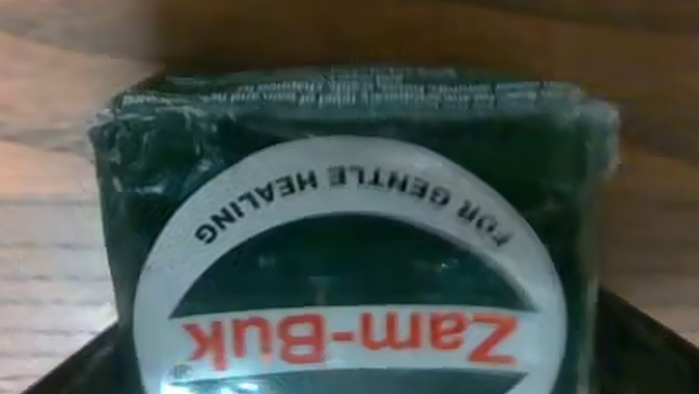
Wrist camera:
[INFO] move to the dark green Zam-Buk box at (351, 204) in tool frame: 0 millimeters to the left; 36 millimeters up; 13 millimeters back.
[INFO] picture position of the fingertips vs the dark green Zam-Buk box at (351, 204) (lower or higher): Lower.
